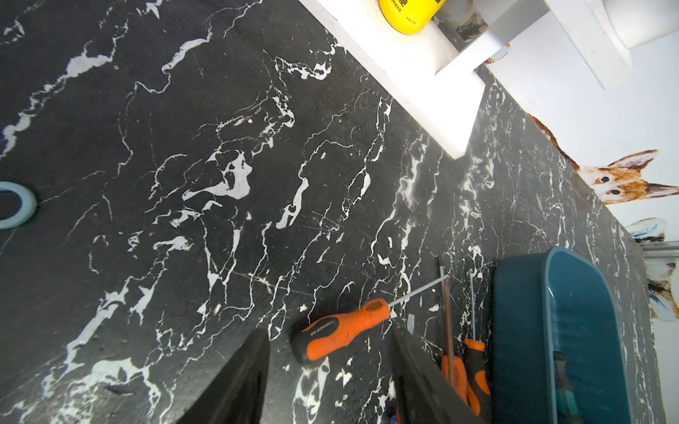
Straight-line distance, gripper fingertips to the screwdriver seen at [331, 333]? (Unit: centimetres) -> 10.8 centimetres
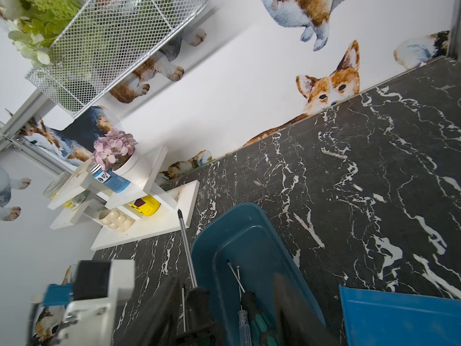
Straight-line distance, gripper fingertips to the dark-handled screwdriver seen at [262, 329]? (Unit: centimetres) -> 24.8 centimetres
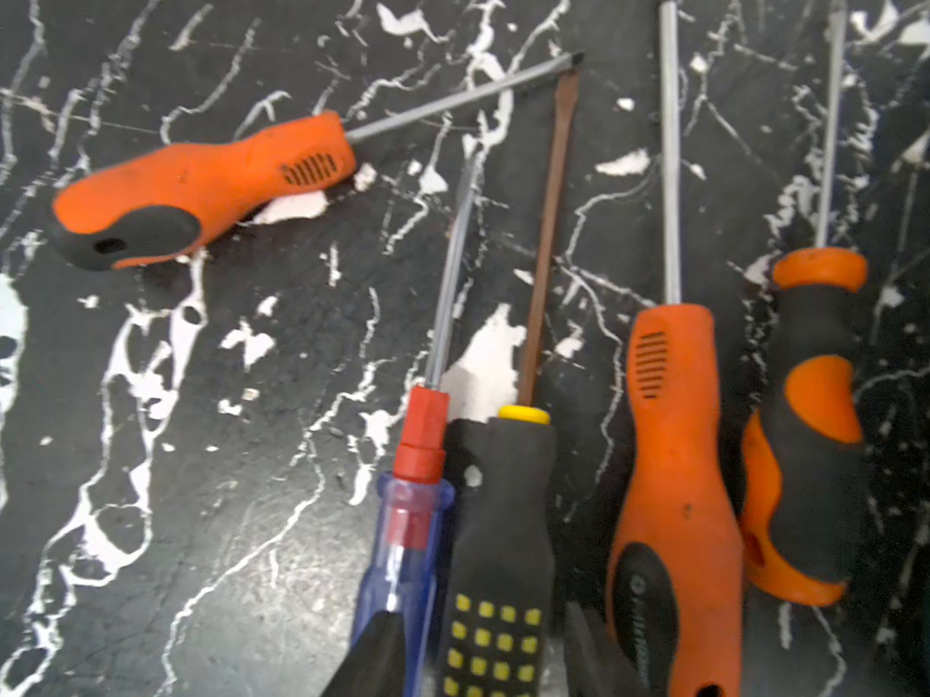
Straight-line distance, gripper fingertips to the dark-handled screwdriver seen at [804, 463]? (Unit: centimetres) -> 8.1 centimetres
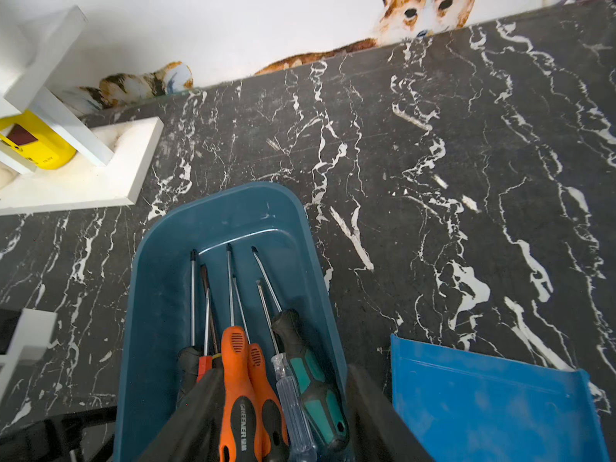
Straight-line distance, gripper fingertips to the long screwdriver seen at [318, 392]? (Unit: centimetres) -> 11.5 centimetres
